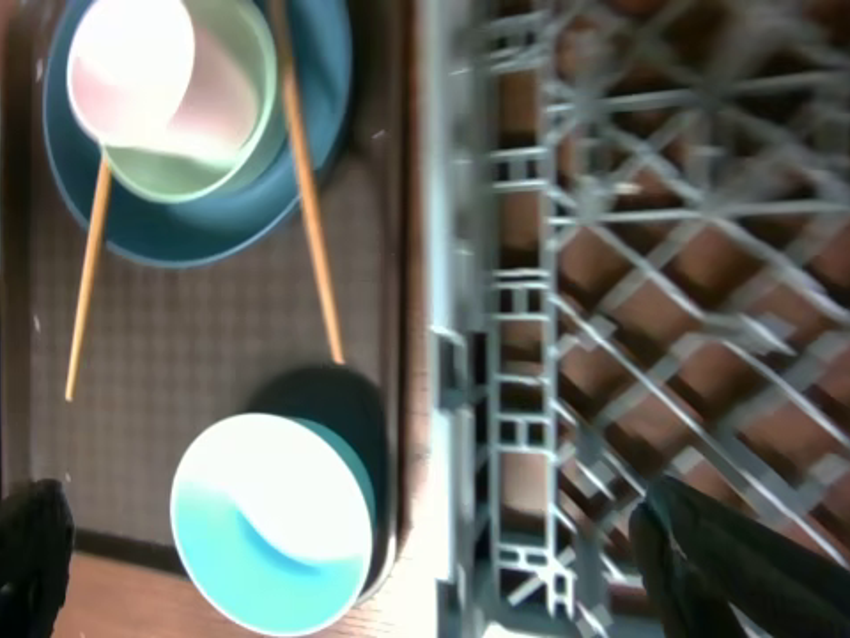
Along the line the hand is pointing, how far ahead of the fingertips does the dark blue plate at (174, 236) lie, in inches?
about 10.8 inches
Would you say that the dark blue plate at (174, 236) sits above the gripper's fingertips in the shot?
yes
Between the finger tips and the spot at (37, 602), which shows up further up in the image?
the finger tips
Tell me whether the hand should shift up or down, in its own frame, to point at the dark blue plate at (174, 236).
down
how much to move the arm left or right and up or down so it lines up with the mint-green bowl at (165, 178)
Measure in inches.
left: 4.1 inches / up: 0.2 inches
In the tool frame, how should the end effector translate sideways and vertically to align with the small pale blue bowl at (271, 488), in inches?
left: 1.8 inches / down: 6.8 inches
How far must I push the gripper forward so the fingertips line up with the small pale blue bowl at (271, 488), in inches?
about 8.2 inches
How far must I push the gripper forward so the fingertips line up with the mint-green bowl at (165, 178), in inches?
about 10.3 inches
